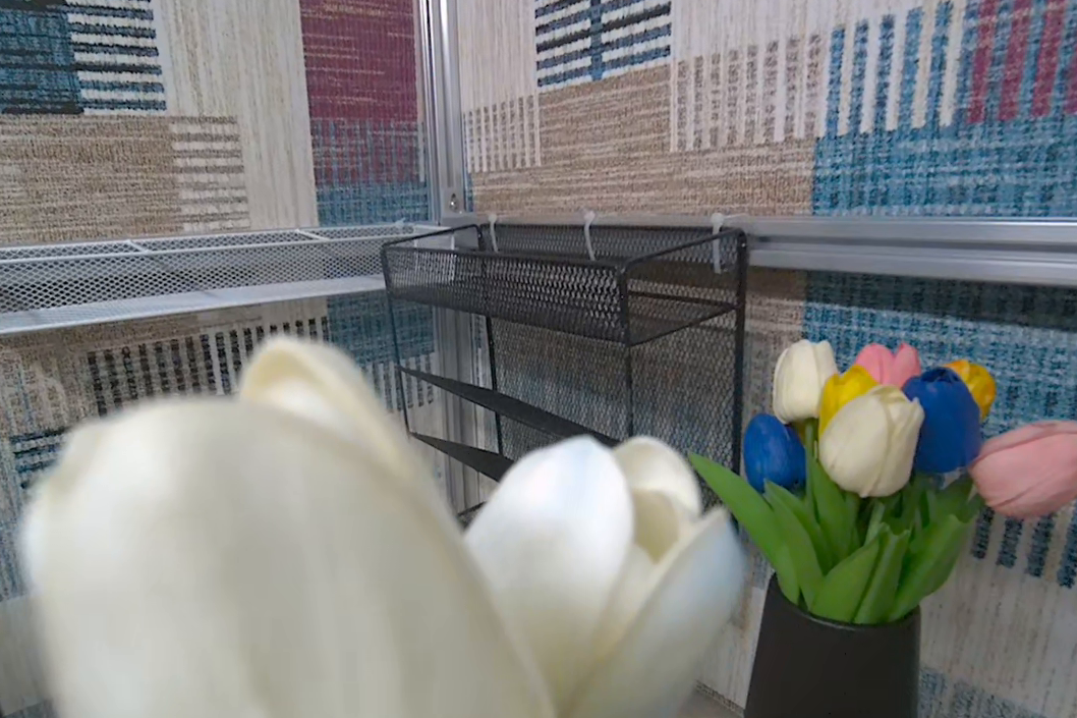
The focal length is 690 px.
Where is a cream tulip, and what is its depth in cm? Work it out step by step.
Pixel: (807, 366)
Opposite edges: (802, 420), (807, 339)
Size in pixels = √((807 − 802)² + (420 − 339)²) = 81 px
Physical size ≈ 4.1 cm
Distance from the camera = focal length × physical size ÷ size in pixels = 690 × 4.1 ÷ 81 = 34.9 cm
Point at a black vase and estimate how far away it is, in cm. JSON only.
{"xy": [835, 676], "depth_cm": 35.1}
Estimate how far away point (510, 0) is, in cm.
66.7
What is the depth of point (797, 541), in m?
0.348
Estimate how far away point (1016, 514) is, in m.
0.291
